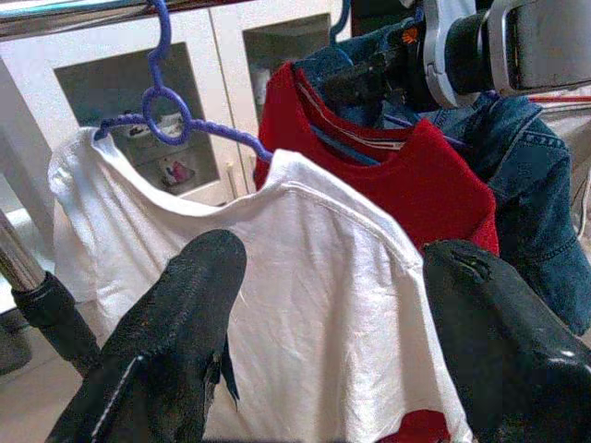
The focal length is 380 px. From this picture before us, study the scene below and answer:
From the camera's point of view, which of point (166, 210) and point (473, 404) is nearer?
point (473, 404)

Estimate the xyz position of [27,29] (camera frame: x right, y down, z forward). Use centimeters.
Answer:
(-14.7, -10.4, 20.3)

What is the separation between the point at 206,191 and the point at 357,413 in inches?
27.60

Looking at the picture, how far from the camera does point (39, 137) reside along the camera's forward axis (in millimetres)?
676

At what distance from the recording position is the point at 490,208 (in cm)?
26.8

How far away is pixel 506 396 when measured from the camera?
64 millimetres

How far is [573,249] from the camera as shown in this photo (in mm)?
361

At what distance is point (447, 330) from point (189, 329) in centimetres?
5.7

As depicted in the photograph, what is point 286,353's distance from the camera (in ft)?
1.134

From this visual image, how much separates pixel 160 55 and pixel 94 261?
22.0 cm

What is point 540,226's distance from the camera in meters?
0.352

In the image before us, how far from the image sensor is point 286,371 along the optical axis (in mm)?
356

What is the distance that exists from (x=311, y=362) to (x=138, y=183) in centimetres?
21.6

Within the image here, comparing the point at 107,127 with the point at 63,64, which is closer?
the point at 107,127

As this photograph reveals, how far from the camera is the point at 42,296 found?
27.2cm

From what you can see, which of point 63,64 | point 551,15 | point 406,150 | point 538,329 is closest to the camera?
point 538,329

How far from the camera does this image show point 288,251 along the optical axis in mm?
284

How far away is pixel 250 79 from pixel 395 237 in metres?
0.767

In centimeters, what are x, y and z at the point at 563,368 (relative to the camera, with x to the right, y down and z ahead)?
(4.1, 2.3, 5.7)

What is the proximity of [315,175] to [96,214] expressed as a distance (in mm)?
217

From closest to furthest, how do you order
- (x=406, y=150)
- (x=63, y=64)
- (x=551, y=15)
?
(x=551, y=15) < (x=406, y=150) < (x=63, y=64)

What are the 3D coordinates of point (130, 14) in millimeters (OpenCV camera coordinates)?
(-104, -129, 231)

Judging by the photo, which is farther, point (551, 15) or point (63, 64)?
point (63, 64)
